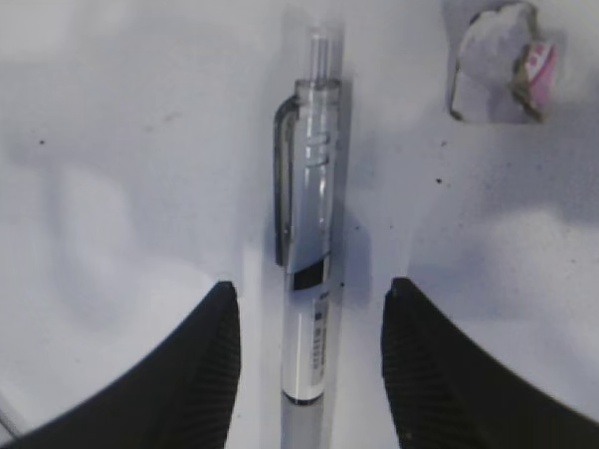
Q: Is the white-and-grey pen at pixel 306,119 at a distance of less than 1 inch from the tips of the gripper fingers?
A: no
